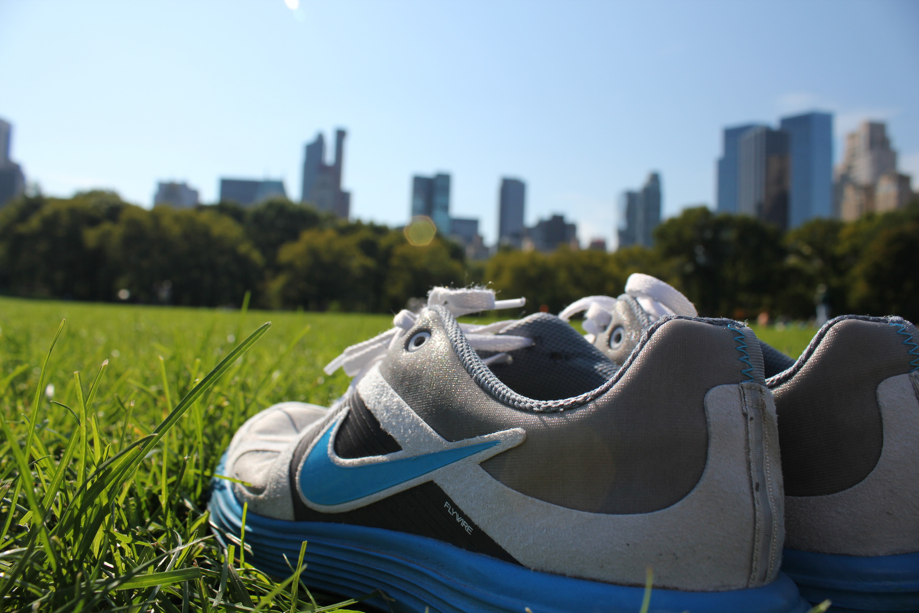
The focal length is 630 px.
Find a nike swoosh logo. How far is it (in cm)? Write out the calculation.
Location: (370, 475)
Edges: (299, 482), (498, 442)
Apparent size = √((498 − 299)² + (482 − 442)²) = 203 px
True size ≈ 9.3 cm
Depth = focal length × true size / apparent size = 630 × 9.3 / 203 = 28.9 cm
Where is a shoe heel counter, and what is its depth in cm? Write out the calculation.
Location: (764, 482)
Edges: (758, 384), (767, 583)
Apparent size = √((767 − 758)² + (583 − 384)²) = 199 px
True size ≈ 7.1 cm
Depth = focal length × true size / apparent size = 630 × 7.1 / 199 = 22.5 cm
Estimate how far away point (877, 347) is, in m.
0.257
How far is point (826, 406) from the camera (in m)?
0.263
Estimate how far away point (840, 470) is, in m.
0.262
